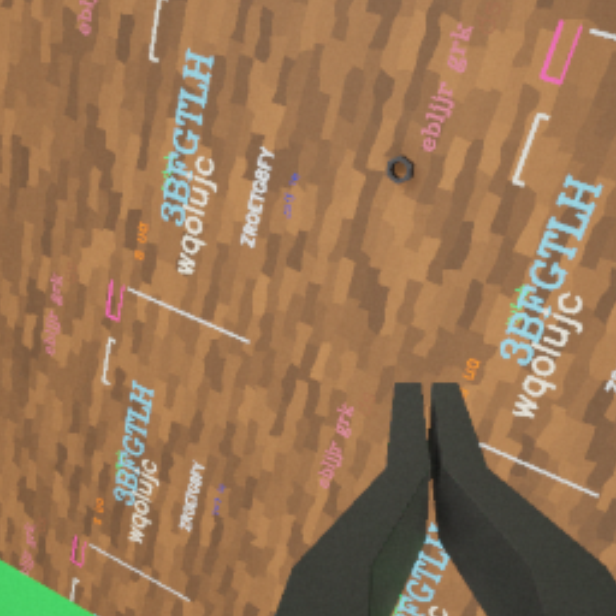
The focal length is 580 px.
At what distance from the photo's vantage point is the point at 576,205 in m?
0.326

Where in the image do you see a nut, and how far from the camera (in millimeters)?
[391,169], 364 millimeters

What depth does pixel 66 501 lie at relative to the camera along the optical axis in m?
0.606

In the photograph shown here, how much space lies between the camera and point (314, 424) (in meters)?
0.456

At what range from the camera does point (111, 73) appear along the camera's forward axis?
0.445 meters

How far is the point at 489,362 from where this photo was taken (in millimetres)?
379

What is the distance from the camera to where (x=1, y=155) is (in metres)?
0.515
